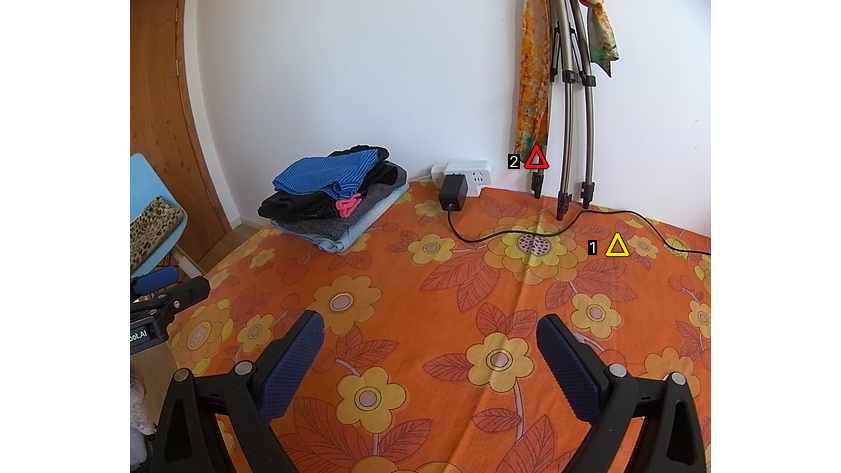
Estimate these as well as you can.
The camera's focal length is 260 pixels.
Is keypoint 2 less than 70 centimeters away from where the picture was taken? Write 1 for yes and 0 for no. 1
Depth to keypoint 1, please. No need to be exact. 33 centimeters.
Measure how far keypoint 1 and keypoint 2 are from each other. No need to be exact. 23 centimeters.
